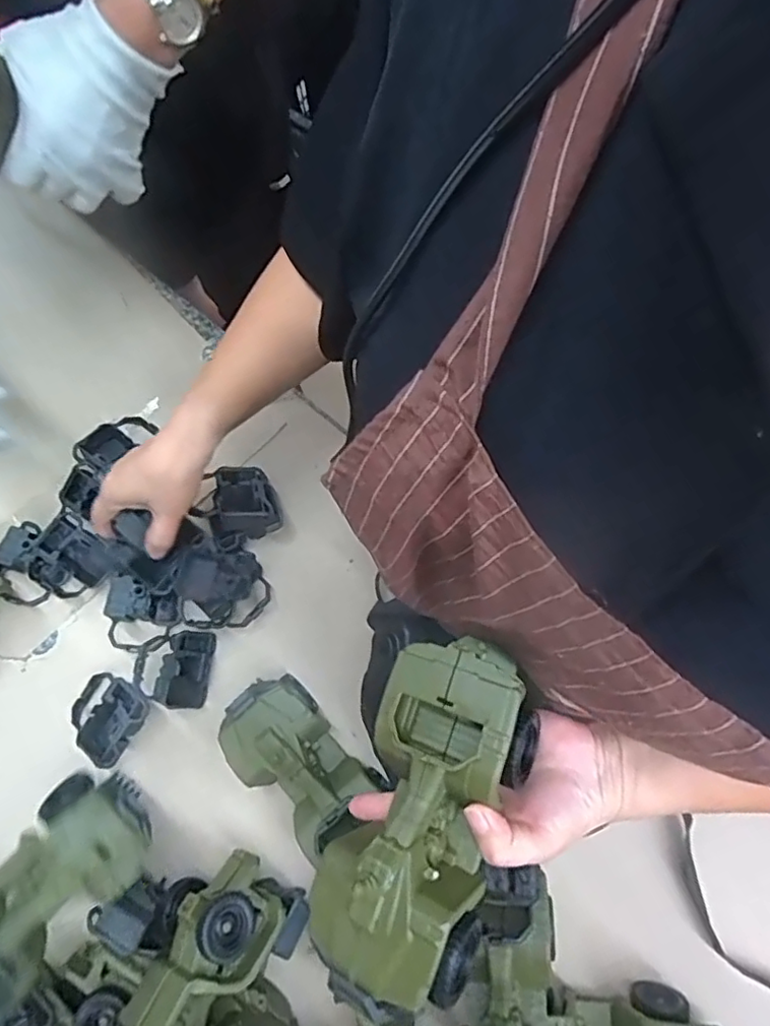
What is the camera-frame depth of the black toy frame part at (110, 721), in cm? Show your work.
Edge pixels: (132, 682), (83, 752)
Actual span parallel to the image plane ~ 7.8 cm
Apparent span = sqrt((132 - 83)**2 + (752 - 682)**2) = 85 px
Focal length ~ 600 px
Distance = focal length * actual span / apparent span = 600 * 7.8 / 85 = 55.1 cm
